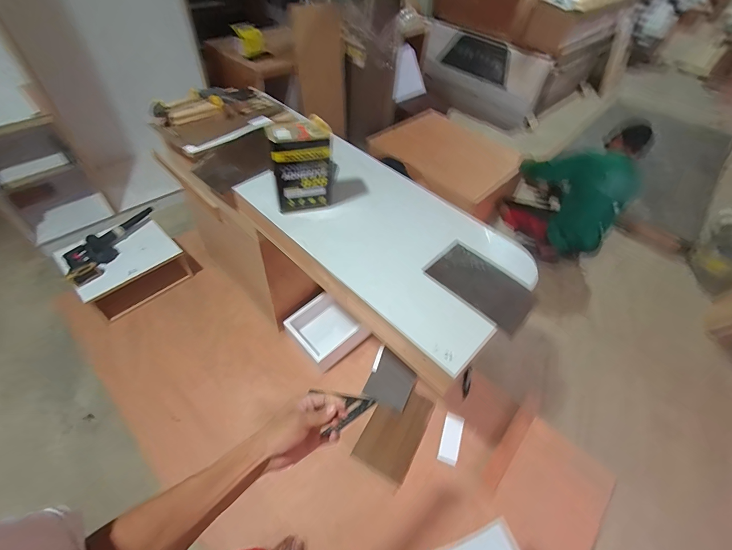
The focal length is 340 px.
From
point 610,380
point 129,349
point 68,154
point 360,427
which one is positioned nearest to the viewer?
point 360,427

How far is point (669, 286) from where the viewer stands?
2.04 m

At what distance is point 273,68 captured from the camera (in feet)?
7.53

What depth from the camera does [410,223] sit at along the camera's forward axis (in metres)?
1.19

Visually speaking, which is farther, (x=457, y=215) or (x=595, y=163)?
(x=595, y=163)

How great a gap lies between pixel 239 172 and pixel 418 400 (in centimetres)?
120.0

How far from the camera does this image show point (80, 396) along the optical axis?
1.66 metres

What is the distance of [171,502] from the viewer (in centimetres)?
42.3

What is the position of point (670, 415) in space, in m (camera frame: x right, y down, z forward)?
(1.583, 0.727, 1.783)

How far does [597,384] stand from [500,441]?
0.92 metres

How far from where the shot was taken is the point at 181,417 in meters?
1.53

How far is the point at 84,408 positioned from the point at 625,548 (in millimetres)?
2443

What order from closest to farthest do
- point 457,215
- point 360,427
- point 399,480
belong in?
point 457,215
point 399,480
point 360,427

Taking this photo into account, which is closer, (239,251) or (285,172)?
(285,172)

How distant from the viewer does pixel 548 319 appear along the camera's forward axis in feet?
6.44

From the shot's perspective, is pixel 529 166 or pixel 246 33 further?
pixel 529 166

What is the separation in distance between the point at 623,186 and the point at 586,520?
173.5 cm

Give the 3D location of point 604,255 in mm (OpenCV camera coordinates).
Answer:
(1607, -129, 2312)

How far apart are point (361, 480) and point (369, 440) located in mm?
150

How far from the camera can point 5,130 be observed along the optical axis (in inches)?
72.70

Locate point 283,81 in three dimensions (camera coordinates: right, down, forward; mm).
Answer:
(-573, -1341, 2386)

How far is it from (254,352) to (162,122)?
3.362 ft

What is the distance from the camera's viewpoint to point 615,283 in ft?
7.30
